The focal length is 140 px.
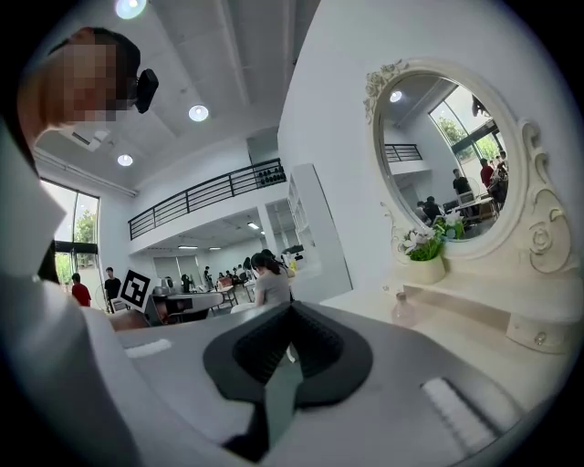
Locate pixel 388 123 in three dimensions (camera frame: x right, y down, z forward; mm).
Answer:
(397, -456, 403)

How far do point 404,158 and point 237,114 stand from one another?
5692 mm

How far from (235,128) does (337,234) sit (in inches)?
197.66

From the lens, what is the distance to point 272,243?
3505mm

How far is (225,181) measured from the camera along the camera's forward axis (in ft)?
12.544

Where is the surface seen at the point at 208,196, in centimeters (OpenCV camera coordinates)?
(-255.7, -115.9, 376.7)

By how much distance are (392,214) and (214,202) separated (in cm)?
427.6

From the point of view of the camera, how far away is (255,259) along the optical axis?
4.292 feet

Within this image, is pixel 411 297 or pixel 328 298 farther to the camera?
pixel 328 298

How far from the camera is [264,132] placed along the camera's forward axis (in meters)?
4.134

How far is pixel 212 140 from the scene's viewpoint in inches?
149.81

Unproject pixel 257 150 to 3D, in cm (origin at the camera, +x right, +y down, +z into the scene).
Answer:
(-120.3, -298.5, 434.5)

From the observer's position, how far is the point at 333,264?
134.7cm

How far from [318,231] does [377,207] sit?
0.765 metres

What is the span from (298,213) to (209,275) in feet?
19.684

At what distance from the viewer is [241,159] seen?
402.5cm

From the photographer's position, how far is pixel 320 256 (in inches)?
53.20

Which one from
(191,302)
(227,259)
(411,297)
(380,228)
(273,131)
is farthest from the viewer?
(227,259)

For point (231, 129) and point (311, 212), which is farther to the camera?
point (231, 129)

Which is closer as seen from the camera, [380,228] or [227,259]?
[380,228]

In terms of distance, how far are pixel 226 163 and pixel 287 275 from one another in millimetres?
4310

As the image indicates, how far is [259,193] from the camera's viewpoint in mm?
3642

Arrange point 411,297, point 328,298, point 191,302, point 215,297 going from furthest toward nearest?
point 328,298 → point 411,297 → point 215,297 → point 191,302
